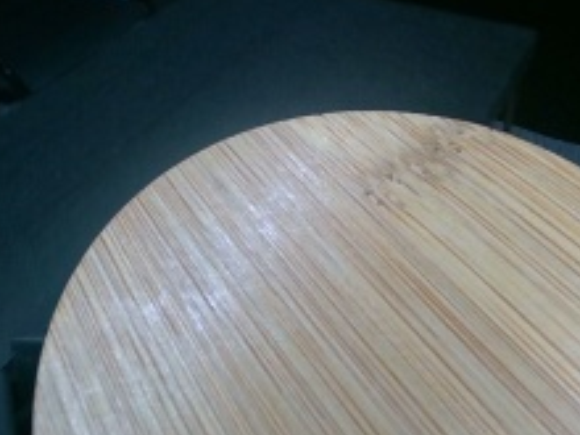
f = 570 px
<question>Is there a round bamboo disc in view?</question>
<answer>yes</answer>
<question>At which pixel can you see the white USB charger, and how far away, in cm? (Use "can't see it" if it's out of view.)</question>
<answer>can't see it</answer>
